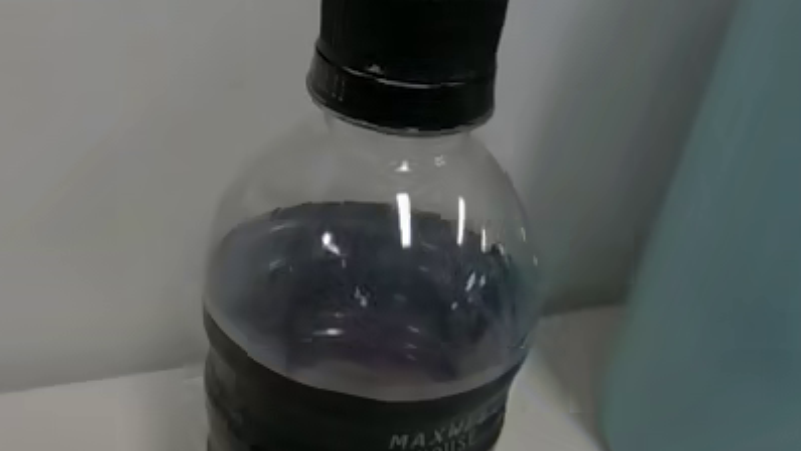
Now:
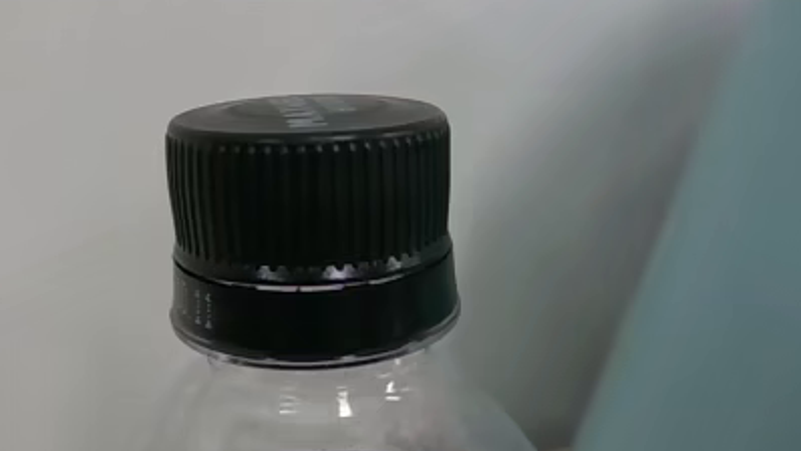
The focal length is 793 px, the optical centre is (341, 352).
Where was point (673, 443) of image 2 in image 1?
[743, 196]
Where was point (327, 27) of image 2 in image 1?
out of view
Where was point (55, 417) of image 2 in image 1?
[188, 223]
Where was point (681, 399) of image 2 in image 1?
[751, 152]
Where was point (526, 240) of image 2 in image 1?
[603, 76]
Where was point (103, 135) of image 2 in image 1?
out of view
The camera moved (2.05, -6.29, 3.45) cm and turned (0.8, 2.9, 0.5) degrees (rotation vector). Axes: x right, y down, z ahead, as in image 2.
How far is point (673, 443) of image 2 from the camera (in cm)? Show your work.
In image 1: (743, 196)
Lens distortion: small
Without the rotation = (743, 196) rotated by (-0.8, -2.9, -0.5) degrees = (692, 208)
Disparity in y = 208 - 443 = -235 px
Pixels from centre = 208 - 352 = -144 px
Depth = (focal length * move down - pixels from centre * move ahead) / disparity = (793 * (-6.29) - (-144) * 3.45) / (-235) = (-4987.97 - (-496.8)) / (-235) = -4491.17 / (-235) = 19.1 cm
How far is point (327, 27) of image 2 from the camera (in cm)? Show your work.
In image 1: out of view, so can't triangulate
Depth by eye ≈ 20.1 cm
